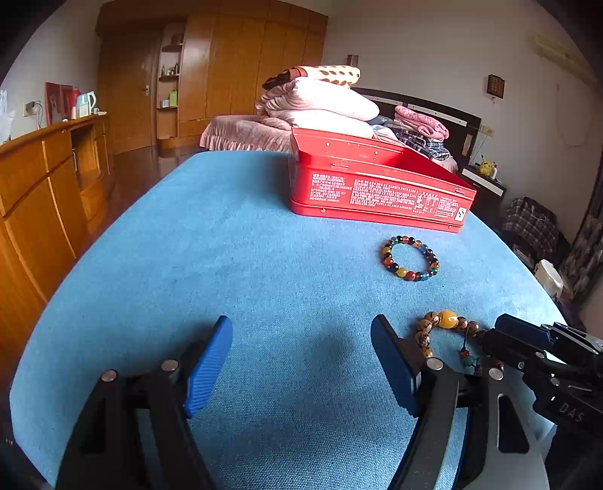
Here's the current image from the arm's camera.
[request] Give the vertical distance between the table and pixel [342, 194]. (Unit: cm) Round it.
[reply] 3
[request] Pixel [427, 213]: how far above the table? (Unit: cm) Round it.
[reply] 2
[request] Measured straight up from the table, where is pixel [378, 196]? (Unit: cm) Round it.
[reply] 3
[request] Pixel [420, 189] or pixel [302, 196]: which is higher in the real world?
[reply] pixel [420, 189]
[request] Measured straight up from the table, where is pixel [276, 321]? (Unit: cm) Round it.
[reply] 0
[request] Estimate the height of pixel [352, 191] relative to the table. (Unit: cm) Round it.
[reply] 3
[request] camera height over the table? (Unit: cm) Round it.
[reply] 11
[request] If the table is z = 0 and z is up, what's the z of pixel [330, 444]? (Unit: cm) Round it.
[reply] 0
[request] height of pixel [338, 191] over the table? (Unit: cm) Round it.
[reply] 3
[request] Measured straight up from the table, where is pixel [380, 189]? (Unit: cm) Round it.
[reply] 4
